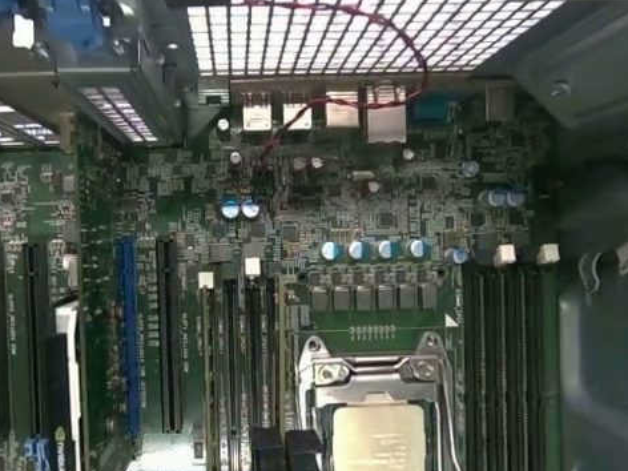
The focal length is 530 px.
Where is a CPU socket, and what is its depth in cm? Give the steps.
Location: (374, 437)
Edge pixels: (300, 421), (452, 411)
Apparent span = √((452 − 300)² + (421 − 411)²) = 152 px
Physical span ≈ 7.2 cm
Depth = focal length × physical span / apparent span = 530 × 7.2 / 152 = 25.1 cm
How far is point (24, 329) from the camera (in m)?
0.247
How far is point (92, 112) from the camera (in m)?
0.177
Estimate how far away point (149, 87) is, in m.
0.158
